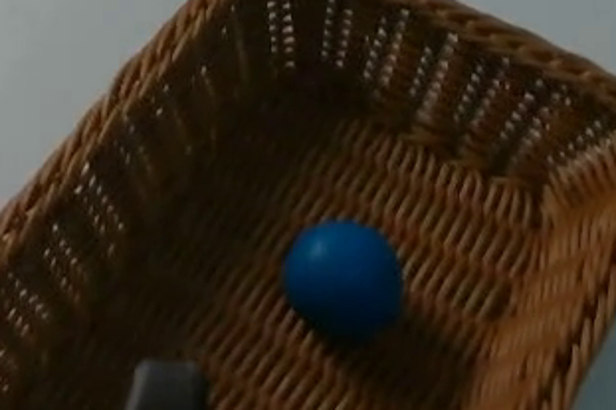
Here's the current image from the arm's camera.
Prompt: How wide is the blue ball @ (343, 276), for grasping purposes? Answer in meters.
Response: 0.044 meters

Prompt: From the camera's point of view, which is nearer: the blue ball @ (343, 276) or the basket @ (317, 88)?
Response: The blue ball

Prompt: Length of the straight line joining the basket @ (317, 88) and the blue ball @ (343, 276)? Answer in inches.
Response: 4.9 inches

